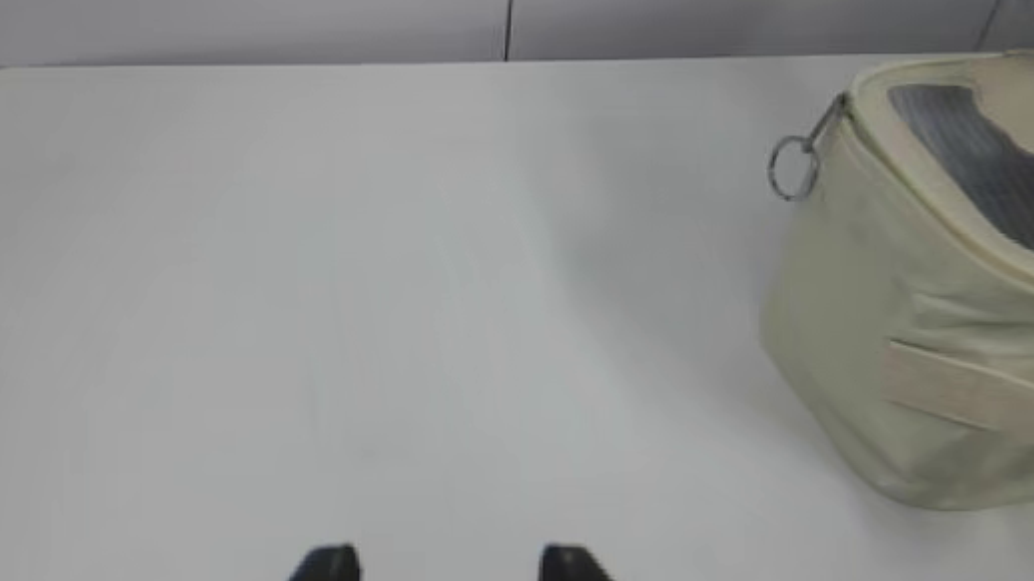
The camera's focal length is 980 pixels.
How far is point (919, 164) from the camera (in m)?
0.378
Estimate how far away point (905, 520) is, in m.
0.439
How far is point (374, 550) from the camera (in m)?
0.421
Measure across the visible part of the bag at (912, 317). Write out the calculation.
Real span ≈ 19.6 cm
Endpoints: (912, 58), (912, 506)
Span in pixels = 506 - 58 = 448 px
